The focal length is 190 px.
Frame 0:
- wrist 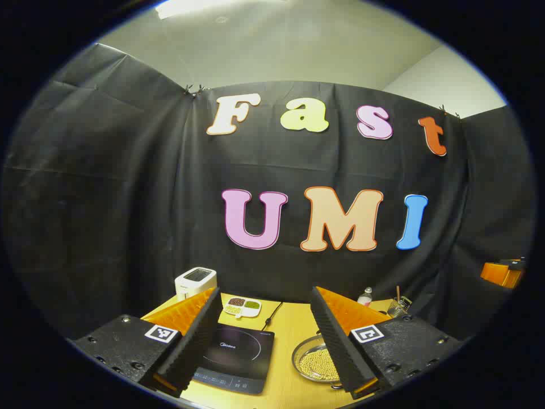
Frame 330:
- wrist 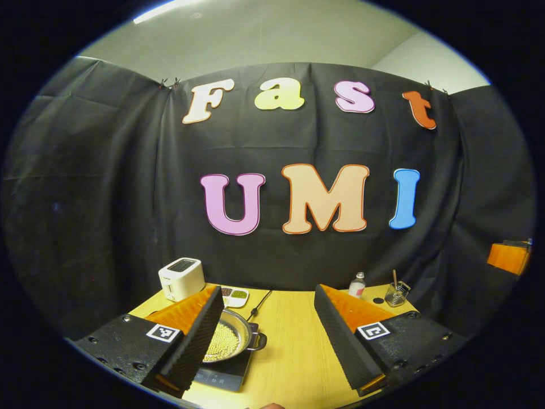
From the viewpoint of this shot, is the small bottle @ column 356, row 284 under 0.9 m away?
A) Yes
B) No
A) Yes
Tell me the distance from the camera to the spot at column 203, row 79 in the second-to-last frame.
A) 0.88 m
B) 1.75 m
A) 0.88 m
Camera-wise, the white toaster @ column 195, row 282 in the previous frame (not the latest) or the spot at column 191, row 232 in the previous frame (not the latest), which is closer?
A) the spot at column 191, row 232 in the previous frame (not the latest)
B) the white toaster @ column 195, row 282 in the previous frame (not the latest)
B) the white toaster @ column 195, row 282 in the previous frame (not the latest)
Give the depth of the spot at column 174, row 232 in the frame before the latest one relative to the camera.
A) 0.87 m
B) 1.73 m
A) 0.87 m
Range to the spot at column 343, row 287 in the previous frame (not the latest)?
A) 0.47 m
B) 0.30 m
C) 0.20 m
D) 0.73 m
D) 0.73 m
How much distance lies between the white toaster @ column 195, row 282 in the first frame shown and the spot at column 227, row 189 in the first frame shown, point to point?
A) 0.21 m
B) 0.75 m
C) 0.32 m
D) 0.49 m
D) 0.49 m
